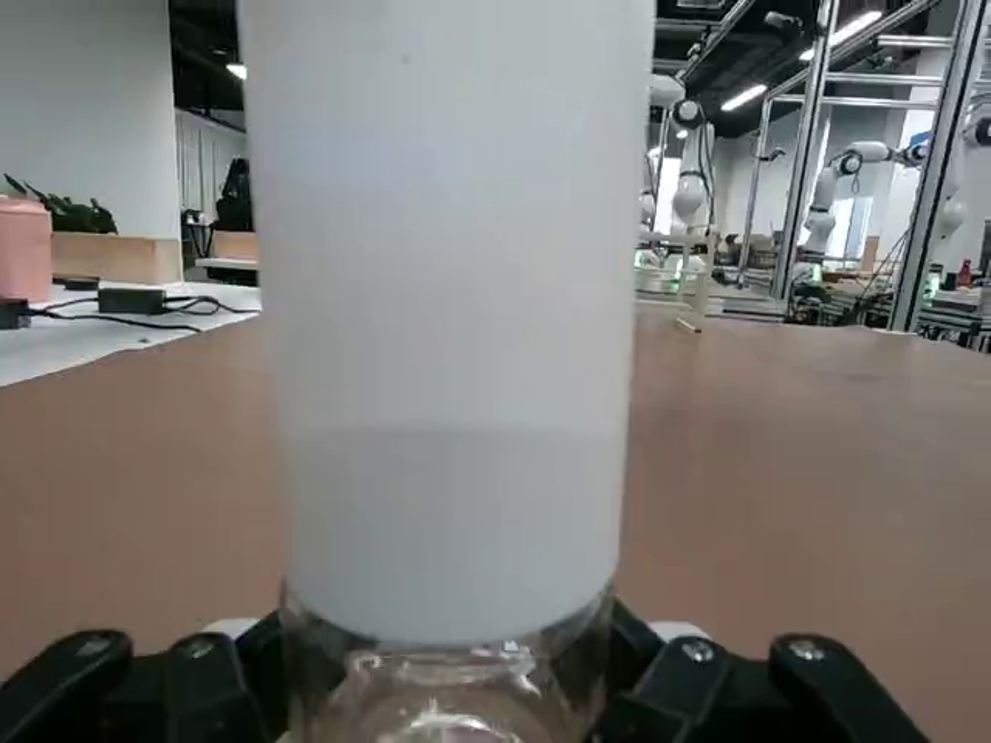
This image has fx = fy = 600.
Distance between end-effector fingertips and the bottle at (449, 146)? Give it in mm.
Something like 114 millimeters.
